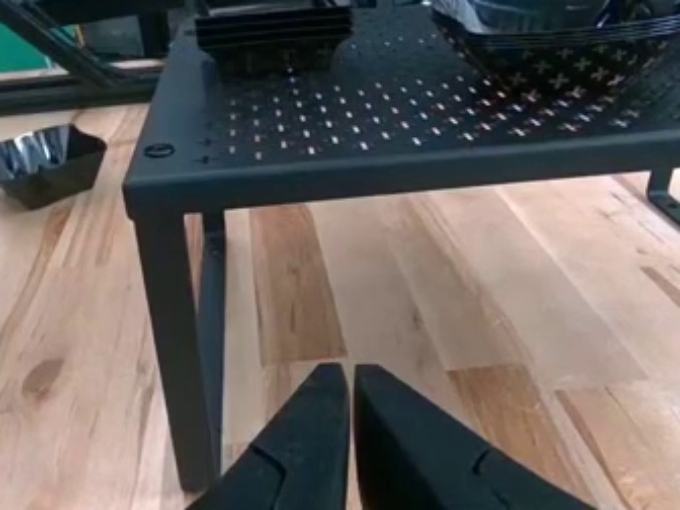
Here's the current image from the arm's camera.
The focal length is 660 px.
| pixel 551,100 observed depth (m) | 0.234 |
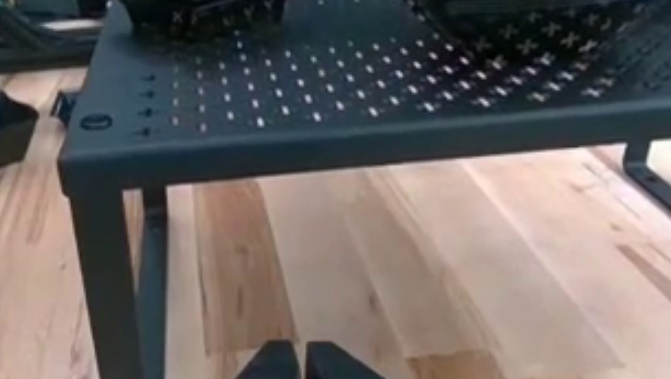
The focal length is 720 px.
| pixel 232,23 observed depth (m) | 0.288 |
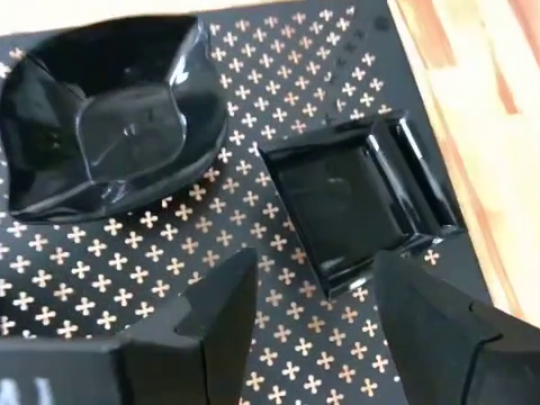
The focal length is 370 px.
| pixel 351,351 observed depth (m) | 0.161 |
